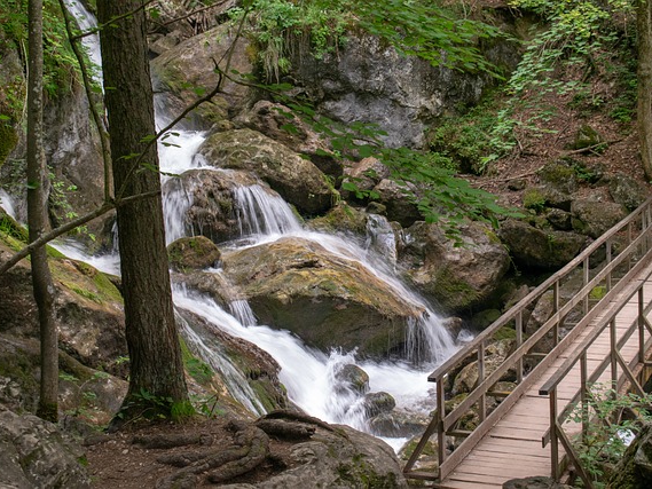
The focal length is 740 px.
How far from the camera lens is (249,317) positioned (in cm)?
1107

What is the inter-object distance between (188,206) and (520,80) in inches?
312

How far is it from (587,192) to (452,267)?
11.0ft

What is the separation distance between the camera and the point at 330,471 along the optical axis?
463cm

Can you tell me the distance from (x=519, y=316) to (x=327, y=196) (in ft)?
24.0

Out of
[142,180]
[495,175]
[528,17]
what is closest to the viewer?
[142,180]

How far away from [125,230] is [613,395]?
474cm

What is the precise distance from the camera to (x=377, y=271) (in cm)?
1349

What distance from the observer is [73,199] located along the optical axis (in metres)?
12.2

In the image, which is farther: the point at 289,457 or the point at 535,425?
the point at 535,425

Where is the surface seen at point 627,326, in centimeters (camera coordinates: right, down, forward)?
(392, 107, 963)

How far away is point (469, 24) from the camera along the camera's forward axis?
536 centimetres

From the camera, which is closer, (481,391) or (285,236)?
(481,391)

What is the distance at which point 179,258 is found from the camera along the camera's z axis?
11.7 m

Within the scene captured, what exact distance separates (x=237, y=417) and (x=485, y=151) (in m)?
11.6

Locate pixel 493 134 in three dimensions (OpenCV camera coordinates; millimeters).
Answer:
(3859, -2537, 17134)

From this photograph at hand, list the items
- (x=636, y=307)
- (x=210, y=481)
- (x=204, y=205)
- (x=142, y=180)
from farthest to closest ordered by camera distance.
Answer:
(x=204, y=205) → (x=636, y=307) → (x=142, y=180) → (x=210, y=481)

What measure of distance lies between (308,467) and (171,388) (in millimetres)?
1438

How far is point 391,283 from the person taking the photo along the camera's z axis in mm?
13395

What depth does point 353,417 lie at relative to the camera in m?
10.2

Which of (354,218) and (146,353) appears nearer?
(146,353)

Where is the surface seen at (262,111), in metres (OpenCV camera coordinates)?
(-1.36, -2.88, 16.14)

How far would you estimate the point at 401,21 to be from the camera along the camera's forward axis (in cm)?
516
